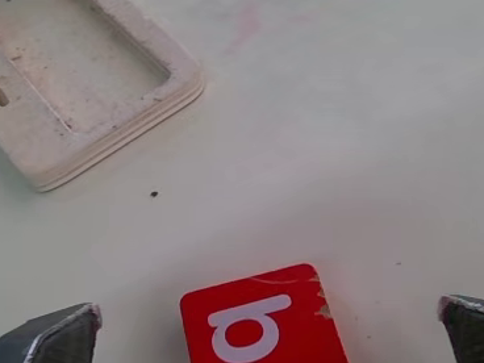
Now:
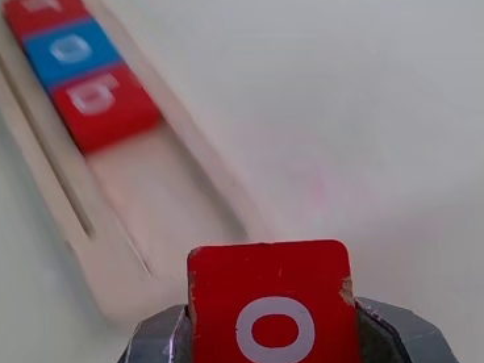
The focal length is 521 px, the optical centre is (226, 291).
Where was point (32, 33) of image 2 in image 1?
out of view
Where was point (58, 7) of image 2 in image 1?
out of view
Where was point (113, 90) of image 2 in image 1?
out of view
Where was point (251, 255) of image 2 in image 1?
moved
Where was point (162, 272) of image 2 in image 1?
[85, 126]
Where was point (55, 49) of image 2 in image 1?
out of view
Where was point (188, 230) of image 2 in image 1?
[109, 82]
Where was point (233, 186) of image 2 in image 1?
[152, 29]
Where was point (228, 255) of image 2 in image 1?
moved
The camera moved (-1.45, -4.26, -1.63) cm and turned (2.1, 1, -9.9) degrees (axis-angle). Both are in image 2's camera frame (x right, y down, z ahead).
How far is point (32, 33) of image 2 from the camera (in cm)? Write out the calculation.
In image 1: out of view, so can't triangulate
Depth by eye: about 21.1 cm
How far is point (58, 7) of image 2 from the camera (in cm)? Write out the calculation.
In image 1: out of view, so can't triangulate
Depth by eye: about 21.9 cm
